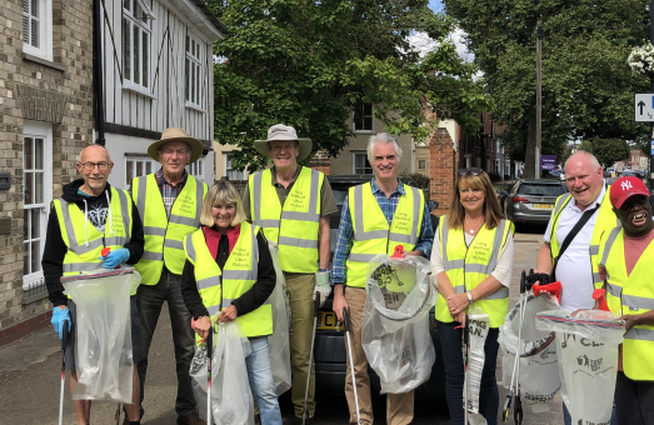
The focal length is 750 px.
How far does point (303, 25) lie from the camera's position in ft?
72.7

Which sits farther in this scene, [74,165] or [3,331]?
[74,165]

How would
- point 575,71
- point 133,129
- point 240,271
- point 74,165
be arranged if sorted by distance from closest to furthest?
point 240,271, point 74,165, point 133,129, point 575,71

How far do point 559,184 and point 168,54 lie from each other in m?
11.4

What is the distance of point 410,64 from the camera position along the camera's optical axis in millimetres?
26225

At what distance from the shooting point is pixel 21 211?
8.34 metres

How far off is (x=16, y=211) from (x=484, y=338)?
5681 millimetres

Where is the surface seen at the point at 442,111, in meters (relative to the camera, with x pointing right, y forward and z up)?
(4.23, 27.30, 3.70)

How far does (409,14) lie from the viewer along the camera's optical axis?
29.1m

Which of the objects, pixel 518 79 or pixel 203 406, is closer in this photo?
pixel 203 406

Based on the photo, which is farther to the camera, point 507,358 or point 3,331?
point 3,331

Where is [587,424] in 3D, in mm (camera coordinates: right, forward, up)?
(1347, 3843, -1099)

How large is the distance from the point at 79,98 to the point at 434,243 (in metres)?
6.51

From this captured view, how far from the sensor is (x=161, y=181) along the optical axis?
17.2 feet

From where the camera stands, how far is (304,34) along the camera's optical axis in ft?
73.3

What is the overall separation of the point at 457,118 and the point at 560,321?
23.6 m

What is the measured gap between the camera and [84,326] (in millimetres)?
4600

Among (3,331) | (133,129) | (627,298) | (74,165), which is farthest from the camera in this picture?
(133,129)

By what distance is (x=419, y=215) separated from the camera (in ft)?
15.8

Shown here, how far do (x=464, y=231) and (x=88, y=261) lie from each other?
2291 mm

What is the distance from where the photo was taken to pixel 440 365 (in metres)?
5.00

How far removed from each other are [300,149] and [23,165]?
439 centimetres

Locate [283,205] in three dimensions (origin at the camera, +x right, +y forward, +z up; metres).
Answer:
(-0.28, 4.98, 0.05)
